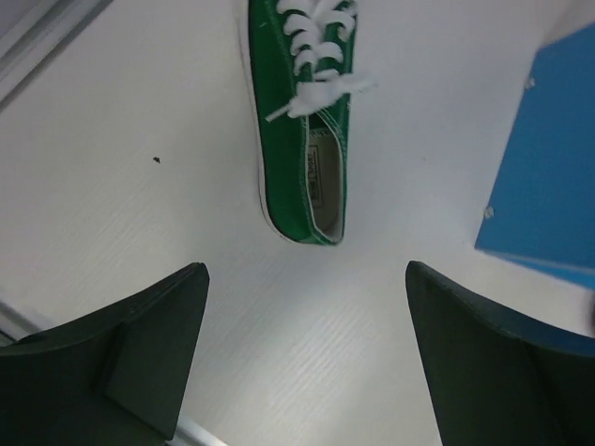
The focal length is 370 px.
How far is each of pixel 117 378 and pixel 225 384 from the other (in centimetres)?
24.6

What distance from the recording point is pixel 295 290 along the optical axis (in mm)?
311

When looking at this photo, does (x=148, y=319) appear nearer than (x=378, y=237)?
Yes

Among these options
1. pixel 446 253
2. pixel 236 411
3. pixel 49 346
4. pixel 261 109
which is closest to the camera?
pixel 49 346

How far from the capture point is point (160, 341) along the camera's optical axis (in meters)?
0.104

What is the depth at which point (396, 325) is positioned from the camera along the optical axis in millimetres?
330

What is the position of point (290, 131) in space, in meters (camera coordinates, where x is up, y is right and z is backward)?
(0.062, -0.005, -0.247)

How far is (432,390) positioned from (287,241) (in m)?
0.201

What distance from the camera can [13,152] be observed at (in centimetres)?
26.8

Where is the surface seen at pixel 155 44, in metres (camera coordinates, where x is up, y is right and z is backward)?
(0.138, -0.109, -0.282)

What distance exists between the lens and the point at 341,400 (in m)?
0.324

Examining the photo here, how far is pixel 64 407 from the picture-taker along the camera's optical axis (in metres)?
0.064

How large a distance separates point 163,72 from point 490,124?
0.289m

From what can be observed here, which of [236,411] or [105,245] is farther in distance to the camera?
[236,411]

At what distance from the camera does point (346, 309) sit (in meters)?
0.320

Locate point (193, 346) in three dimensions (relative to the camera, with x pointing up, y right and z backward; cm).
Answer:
(-4.4, -3.7, -13.2)

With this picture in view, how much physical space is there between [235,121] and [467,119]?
21.0cm

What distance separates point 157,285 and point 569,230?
27.1 cm

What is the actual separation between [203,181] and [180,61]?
0.095m

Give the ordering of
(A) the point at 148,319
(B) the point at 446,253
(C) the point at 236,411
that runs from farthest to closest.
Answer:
1. (B) the point at 446,253
2. (C) the point at 236,411
3. (A) the point at 148,319

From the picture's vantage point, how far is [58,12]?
272mm

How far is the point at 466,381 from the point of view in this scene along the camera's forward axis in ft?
0.300

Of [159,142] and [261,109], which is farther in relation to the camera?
[159,142]
